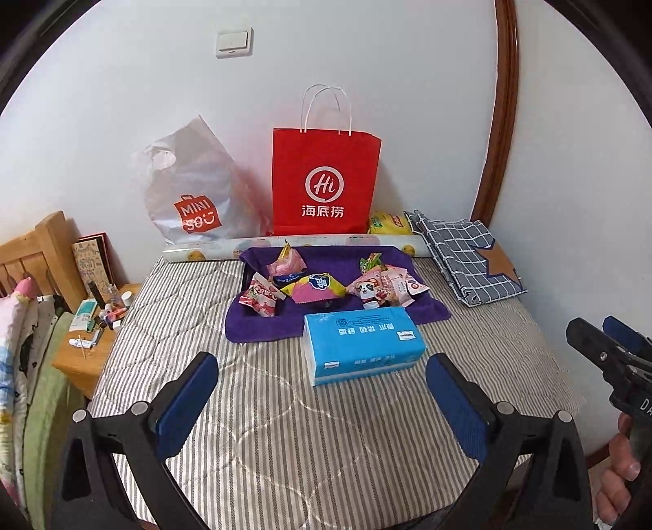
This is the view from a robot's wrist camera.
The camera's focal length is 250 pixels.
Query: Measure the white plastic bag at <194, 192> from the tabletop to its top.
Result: Its top is 0.287 meters up.
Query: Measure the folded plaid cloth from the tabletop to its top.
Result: It's 0.083 meters tall.
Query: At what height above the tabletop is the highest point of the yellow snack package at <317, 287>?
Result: Its top is 0.068 meters up.
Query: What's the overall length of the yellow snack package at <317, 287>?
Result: Around 0.105 meters long.
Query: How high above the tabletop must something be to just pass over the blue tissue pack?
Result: Its top is 0.062 meters up.
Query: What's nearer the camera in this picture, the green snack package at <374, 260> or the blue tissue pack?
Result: the blue tissue pack
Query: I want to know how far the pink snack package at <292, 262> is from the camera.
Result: It's 0.447 meters away.
